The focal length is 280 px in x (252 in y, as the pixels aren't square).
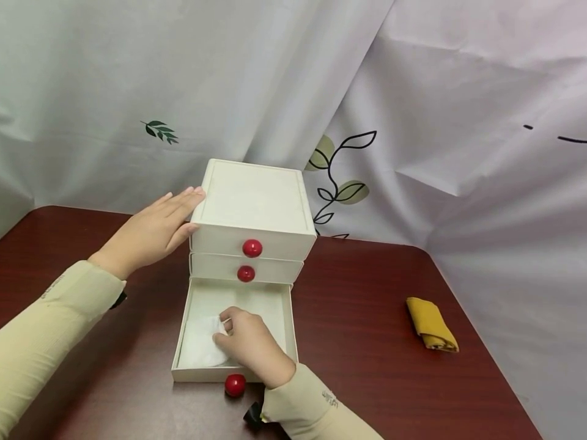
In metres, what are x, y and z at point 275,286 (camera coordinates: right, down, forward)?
(-0.039, 0.153, 0.582)

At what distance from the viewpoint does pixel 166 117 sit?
0.475 meters

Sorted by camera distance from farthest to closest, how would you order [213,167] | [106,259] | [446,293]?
[446,293]
[213,167]
[106,259]

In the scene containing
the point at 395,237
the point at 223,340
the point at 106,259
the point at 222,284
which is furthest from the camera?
the point at 395,237

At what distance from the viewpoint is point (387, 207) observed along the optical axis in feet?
2.337

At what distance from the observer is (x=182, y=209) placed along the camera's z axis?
39.7 cm

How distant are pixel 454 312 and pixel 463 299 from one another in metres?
0.045

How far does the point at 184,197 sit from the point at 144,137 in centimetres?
17.8

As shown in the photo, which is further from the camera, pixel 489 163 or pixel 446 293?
pixel 446 293

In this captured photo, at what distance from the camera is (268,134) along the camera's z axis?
20.79 inches

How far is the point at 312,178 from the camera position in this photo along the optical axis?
2.077 feet

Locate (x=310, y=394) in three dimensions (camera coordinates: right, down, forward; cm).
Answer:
(2.1, 23.5, 34.3)

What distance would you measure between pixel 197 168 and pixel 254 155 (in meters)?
0.127

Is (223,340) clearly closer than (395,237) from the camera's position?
Yes

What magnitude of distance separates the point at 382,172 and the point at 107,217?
63.1 cm

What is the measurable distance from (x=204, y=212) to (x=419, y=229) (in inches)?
22.47

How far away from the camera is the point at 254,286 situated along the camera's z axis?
1.877 ft

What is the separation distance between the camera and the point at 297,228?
0.434 metres

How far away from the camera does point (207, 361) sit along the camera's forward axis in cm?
40.8

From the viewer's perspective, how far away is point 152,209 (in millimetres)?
397

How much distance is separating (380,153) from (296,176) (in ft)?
0.637

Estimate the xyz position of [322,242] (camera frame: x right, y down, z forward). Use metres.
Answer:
(0.076, 0.067, 0.755)

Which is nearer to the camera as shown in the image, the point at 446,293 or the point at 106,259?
the point at 106,259
